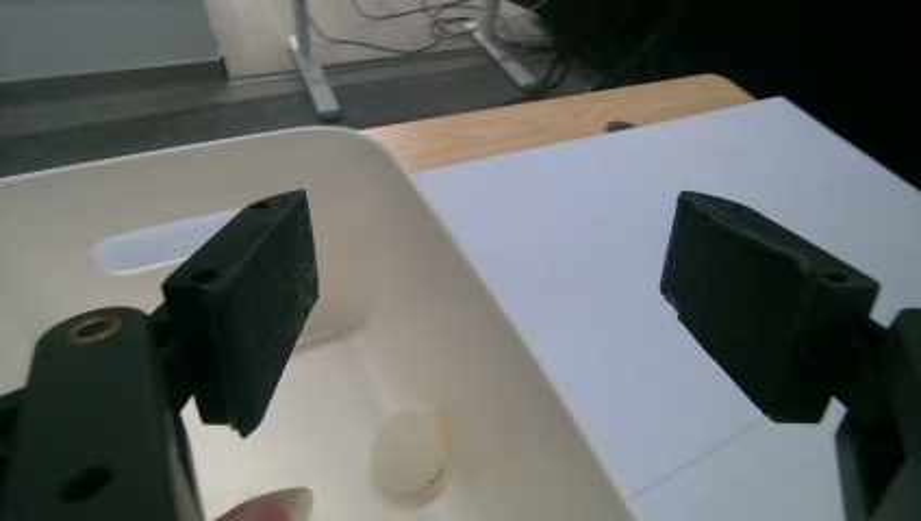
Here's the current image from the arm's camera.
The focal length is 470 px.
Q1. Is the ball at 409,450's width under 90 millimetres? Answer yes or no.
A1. yes

